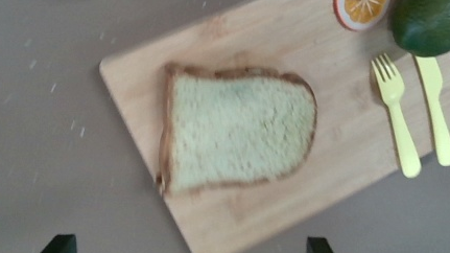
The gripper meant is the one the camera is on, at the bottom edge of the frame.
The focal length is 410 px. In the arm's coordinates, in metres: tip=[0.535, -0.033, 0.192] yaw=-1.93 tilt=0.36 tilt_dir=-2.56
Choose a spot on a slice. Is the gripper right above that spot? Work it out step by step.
Slice: at (237, 128)
Where the gripper would land: (139, 103)
Error right in the image ~ 0.085 m
Error up in the image ~ -0.031 m
Image right, in the arm's axes = (cos(yaw), sin(yaw)) = (cos(-1.93), sin(-1.93)) = (-0.352, -0.936)
Image up, in the arm's axes = (-sin(yaw), cos(yaw)) = (0.936, -0.352)
Move = error right * image right + error up * image up = 0.085 * (-0.352, -0.936) + (-0.031) * (0.936, -0.352) = (-0.059, -0.069) m
Goal = tip + move = (0.535, -0.033) + (-0.059, -0.069) = (0.476, -0.102) m
Length of the move = sqrt((-0.059)**2 + (-0.069)**2) = 0.091 m
Lined up (within 0.02 m)? 0.091 >= 0.02, so no
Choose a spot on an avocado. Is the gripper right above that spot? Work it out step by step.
Avocado: at (441, 10)
Where the gripper would land: (139, 103)
Error right in the image ~ 0.240 m
Error up in the image ~ 0.073 m
Image right, in the arm's axes = (cos(yaw), sin(yaw)) = (cos(-1.93), sin(-1.93)) = (-0.352, -0.936)
Image up, in the arm's axes = (-sin(yaw), cos(yaw)) = (0.936, -0.352)
Move = error right * image right + error up * image up = 0.240 * (-0.352, -0.936) + 0.073 * (0.936, -0.352) = (-0.016, -0.250) m
Goal = tip + move = (0.535, -0.033) + (-0.016, -0.250) = (0.519, -0.283) m
Length of the move = sqrt((-0.016)**2 + (-0.250)**2) = 0.251 m
Lined up (within 0.02 m)? 0.251 >= 0.02, so no
